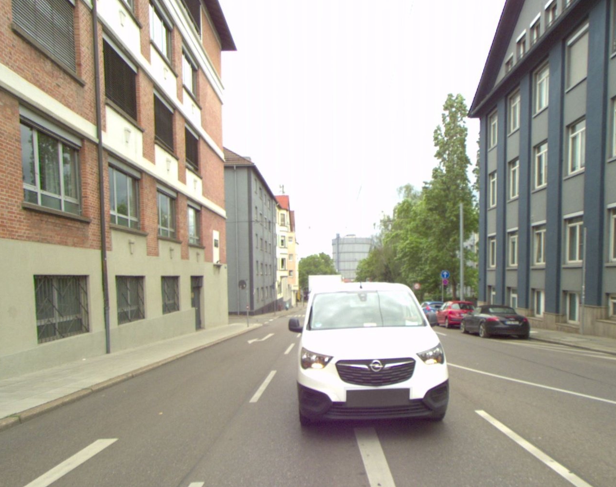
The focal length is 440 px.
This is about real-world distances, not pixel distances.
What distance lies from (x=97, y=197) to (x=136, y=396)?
707cm

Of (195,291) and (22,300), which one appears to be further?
(195,291)

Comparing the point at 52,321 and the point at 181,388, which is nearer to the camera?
the point at 181,388

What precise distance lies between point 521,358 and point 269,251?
137ft

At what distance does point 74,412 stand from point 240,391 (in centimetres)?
275

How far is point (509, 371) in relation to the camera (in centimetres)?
925

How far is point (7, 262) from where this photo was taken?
9.22 m

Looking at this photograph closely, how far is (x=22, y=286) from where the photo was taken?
9.57 m

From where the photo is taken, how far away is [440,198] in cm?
4064

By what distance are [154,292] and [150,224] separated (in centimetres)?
254

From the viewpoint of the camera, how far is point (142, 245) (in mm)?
15937

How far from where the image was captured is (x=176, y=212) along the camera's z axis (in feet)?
66.6

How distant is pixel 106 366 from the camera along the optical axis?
11.3 m

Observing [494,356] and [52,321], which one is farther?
[494,356]

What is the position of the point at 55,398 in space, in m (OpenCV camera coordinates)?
(-4.48, 2.75, 7.65)

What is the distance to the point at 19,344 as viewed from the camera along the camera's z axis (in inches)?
365

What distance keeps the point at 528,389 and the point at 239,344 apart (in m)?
11.9

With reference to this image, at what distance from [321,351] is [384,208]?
2347 inches

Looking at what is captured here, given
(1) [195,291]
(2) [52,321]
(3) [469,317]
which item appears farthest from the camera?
(1) [195,291]

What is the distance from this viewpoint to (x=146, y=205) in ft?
54.8

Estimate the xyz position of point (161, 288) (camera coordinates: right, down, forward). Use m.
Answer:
(-5.77, 1.82, 17.42)

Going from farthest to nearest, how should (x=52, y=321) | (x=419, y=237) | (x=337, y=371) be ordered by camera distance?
(x=419, y=237) > (x=52, y=321) > (x=337, y=371)

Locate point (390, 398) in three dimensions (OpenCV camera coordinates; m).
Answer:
(0.85, 1.60, 4.34)
